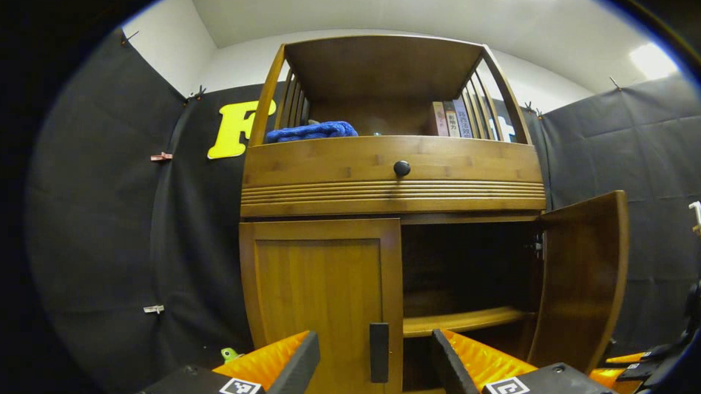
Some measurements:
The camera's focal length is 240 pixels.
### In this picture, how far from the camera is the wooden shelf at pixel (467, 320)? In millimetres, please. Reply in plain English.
The distance between the lens and the wooden shelf at pixel (467, 320) is 341 mm.

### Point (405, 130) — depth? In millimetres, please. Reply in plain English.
The distance between the lens and point (405, 130) is 836 mm.

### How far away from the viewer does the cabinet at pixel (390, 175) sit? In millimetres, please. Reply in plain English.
The z-distance from the camera to the cabinet at pixel (390, 175) is 385 mm.

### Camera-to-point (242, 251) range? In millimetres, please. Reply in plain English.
The picture puts point (242, 251) at a depth of 381 mm.

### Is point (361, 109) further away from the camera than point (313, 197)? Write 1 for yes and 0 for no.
1

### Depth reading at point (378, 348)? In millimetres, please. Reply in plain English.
The picture puts point (378, 348) at a depth of 300 mm.

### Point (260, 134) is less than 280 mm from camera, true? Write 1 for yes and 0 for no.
0

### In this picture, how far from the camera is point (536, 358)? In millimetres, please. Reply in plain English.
The distance from the camera to point (536, 358) is 232 mm.

